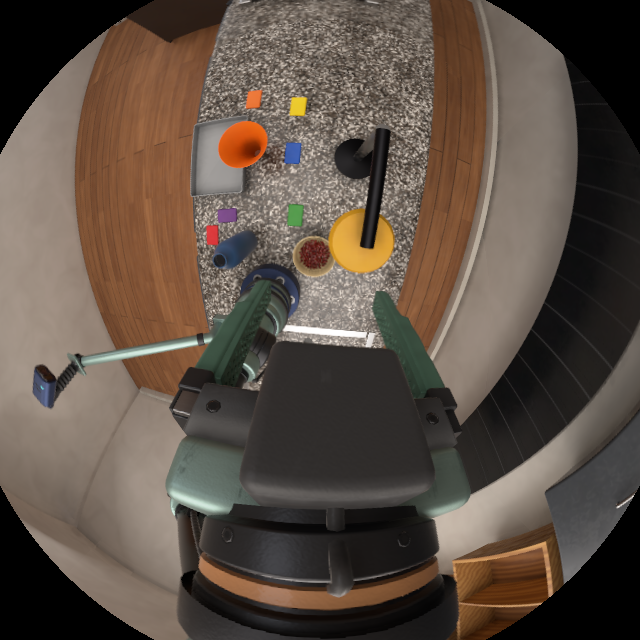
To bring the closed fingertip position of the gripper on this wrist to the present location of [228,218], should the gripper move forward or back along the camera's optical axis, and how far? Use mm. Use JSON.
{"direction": "forward", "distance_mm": 351}

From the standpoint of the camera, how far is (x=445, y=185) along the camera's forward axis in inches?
46.45

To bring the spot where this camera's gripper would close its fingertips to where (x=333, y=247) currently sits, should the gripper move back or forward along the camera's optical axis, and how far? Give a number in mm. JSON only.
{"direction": "forward", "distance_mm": 166}

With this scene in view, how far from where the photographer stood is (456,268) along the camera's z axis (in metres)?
1.525

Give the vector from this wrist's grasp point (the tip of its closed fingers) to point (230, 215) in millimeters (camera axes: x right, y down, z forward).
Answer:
(-248, -267, 346)

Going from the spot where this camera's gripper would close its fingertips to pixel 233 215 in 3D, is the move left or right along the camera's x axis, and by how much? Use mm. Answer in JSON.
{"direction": "left", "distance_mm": 239}

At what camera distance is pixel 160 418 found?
229.7 cm

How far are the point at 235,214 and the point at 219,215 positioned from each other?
5.0cm

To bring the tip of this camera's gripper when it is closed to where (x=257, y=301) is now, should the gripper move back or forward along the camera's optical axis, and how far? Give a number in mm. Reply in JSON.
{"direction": "back", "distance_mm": 36}

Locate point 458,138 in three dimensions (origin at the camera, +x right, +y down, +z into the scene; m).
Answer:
(1.012, -1.327, 0.954)

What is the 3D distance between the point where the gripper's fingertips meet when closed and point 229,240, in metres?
0.373

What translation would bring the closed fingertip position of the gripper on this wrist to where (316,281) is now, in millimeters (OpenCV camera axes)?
(-13, -93, 462)

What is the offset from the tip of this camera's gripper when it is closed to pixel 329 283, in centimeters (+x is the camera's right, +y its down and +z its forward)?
(2.6, -8.8, 46.5)

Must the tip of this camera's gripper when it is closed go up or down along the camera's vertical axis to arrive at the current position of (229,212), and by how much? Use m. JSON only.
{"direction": "up", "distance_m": 0.275}

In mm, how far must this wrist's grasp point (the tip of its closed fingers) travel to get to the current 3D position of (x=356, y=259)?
198

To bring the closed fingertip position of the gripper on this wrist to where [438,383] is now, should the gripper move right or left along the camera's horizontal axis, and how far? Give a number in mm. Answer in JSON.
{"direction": "right", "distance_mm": 50}

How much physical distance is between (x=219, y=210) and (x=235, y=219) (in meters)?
0.057

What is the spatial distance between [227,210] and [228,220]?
0.029 metres

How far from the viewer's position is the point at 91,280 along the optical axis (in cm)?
157.2

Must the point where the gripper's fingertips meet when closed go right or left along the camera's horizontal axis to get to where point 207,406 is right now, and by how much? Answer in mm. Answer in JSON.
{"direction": "left", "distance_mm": 35}
